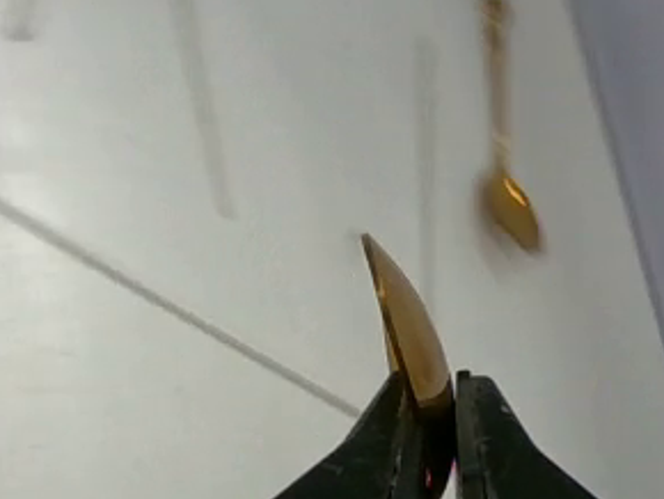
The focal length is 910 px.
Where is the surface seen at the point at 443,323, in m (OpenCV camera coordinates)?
(0.067, 0.044, 0.533)

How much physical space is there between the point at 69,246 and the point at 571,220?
0.347 meters

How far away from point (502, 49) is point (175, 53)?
0.832 ft

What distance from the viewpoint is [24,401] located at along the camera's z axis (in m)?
0.398

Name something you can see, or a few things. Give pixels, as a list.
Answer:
- gold utensil (408,321)

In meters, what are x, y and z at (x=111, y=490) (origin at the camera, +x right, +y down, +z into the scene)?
(-0.095, 0.106, 0.405)

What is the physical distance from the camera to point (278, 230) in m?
0.492

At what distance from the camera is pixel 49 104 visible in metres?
0.445

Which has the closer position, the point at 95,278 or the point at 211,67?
the point at 95,278

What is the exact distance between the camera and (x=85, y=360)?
1.367 feet

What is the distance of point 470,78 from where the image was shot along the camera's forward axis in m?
0.609

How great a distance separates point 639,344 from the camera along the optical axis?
0.624 metres

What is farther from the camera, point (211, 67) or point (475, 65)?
point (475, 65)

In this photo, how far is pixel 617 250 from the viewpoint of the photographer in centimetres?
64.0

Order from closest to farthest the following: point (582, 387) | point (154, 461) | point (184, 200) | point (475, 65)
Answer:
1. point (154, 461)
2. point (184, 200)
3. point (582, 387)
4. point (475, 65)

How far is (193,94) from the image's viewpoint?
490 mm

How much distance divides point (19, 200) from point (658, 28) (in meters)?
0.453

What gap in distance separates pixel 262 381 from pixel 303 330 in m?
0.037
